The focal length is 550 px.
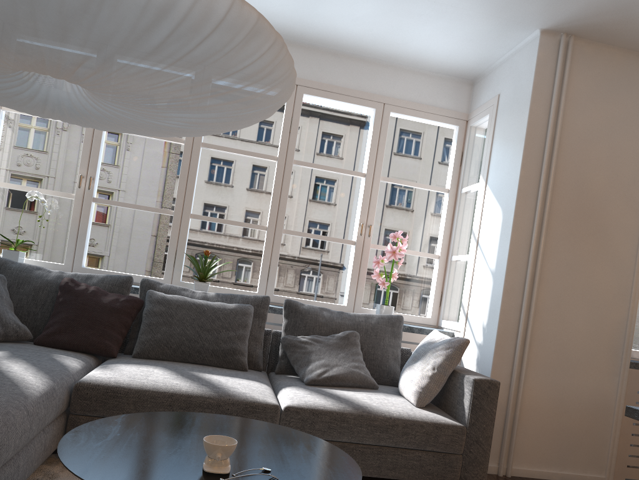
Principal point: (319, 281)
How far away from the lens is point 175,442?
1613 millimetres

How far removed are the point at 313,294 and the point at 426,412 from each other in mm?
54491

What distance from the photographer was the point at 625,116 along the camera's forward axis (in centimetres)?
357

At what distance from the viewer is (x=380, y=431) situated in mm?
2712

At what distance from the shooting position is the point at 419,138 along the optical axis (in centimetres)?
5384

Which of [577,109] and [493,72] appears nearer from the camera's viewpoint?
[577,109]

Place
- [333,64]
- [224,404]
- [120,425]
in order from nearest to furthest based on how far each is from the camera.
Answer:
[120,425], [224,404], [333,64]

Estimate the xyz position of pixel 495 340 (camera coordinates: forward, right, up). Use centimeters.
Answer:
(344, 110, -37)

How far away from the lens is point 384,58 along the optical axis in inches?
166

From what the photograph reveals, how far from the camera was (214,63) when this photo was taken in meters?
1.43

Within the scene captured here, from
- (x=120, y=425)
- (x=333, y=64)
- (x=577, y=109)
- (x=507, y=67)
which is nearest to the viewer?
(x=120, y=425)

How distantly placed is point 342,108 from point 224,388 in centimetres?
2647

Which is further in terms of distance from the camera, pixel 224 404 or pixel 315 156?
pixel 315 156

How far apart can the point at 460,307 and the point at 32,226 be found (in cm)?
4705

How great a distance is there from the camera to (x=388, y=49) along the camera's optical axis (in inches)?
159

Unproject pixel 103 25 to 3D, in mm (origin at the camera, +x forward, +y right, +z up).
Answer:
(1243, -487, 576)

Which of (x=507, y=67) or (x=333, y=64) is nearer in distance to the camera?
(x=507, y=67)

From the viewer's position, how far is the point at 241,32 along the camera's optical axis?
136 centimetres

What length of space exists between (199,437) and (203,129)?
104cm

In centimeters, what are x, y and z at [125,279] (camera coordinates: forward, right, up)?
(342, -121, 2)

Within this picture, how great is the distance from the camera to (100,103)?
5.81 feet

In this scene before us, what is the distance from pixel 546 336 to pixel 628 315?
0.59m

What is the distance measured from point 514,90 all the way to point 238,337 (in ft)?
8.02
